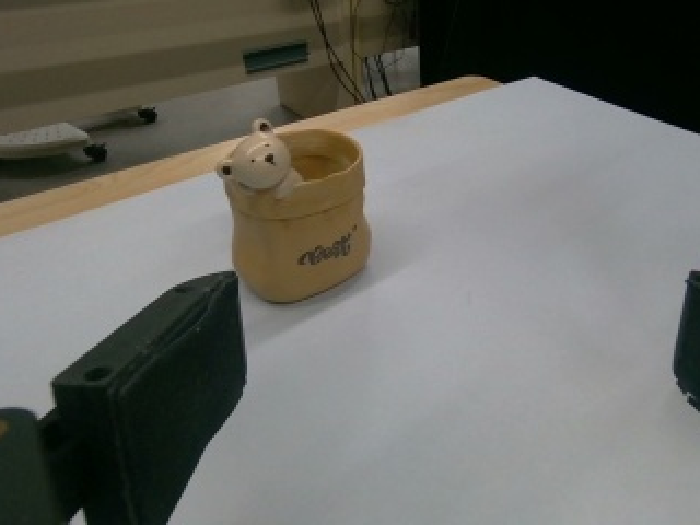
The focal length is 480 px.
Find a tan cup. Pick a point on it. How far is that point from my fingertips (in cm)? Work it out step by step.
Where the fingertips would meet: pixel (447, 293), depth ~ 11.4 cm
Tan cup: pixel (302, 235), depth ~ 25.6 cm
Ahead = object depth - fingertip depth = 25.6 - 11.4 = 14.2 cm
Right of the fingertips ~ -6.6 cm
Down from the fingertips ~ -2.2 cm
Total distance = sqrt(ahead**2 + right**2 + down**2) = sqrt(14.2**2 + (-6.6)**2 + (-2.2)**2) = 15.8 cm
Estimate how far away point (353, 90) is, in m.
1.640
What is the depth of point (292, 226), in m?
0.251
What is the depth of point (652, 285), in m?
0.302
